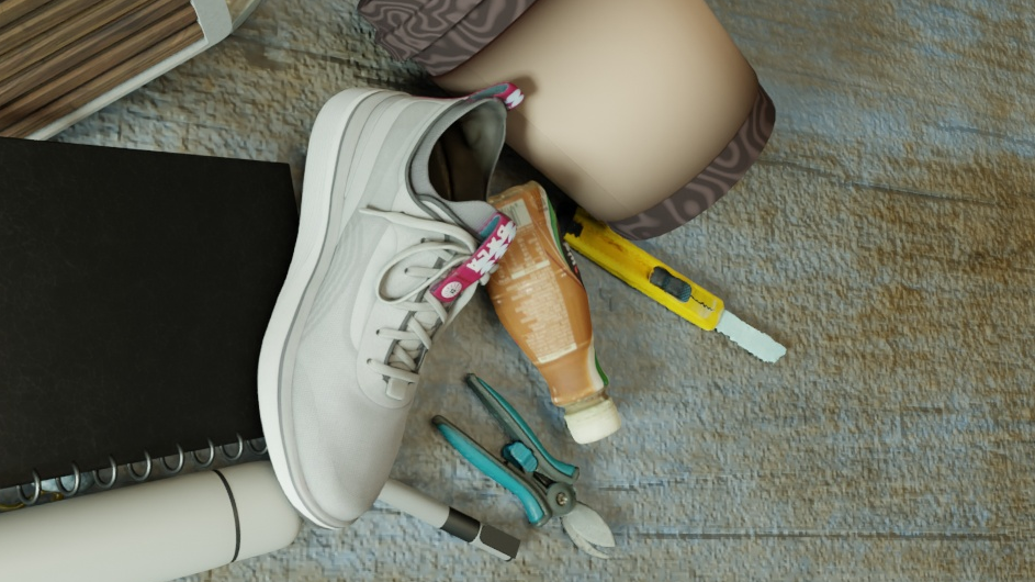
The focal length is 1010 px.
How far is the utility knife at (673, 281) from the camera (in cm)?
70.9
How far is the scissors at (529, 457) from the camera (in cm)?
64.1
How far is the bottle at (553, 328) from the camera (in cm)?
64.0
